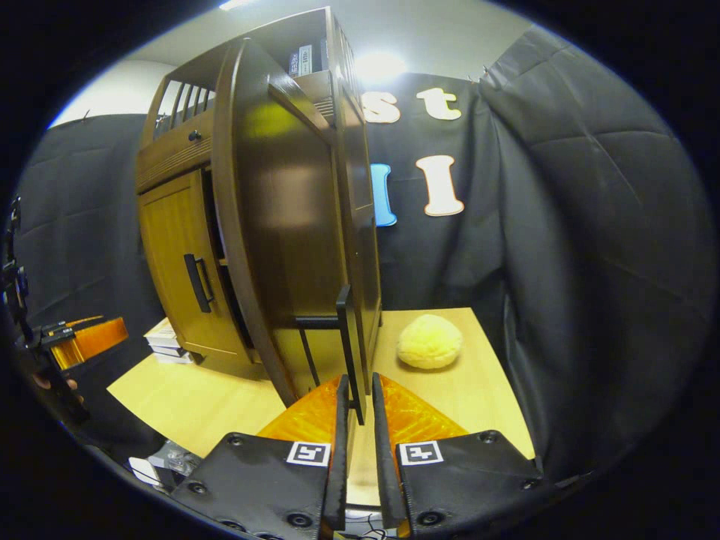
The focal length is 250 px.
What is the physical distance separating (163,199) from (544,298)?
27.52 inches

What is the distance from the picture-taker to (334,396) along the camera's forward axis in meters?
0.11

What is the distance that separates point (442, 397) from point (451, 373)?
5.4 centimetres

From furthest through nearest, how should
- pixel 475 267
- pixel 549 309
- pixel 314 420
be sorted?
1. pixel 475 267
2. pixel 549 309
3. pixel 314 420

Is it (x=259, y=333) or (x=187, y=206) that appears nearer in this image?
(x=259, y=333)

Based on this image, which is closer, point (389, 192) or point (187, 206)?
point (187, 206)

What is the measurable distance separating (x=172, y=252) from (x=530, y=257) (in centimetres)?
64.8

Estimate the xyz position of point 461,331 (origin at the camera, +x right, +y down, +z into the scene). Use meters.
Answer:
(0.187, 0.126, 0.399)

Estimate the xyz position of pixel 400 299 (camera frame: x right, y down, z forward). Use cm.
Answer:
(10.5, 8.8, 61.8)

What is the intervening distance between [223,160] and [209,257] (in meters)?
0.19

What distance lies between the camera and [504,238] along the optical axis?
0.51m

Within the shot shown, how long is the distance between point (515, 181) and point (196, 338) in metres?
0.73

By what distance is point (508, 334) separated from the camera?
0.47m

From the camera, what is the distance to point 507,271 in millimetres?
506

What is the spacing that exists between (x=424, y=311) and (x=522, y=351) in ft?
0.89

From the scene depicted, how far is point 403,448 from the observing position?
58 mm

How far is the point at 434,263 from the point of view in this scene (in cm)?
57.8

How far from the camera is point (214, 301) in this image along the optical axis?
9.62 inches

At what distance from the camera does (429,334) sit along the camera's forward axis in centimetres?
31.4

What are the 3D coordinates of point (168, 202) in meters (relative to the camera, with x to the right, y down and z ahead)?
(-0.228, -0.094, 0.208)

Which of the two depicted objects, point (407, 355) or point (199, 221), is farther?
point (407, 355)

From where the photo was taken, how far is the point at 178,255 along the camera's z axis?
232 millimetres

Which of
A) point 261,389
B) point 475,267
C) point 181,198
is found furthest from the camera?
point 475,267
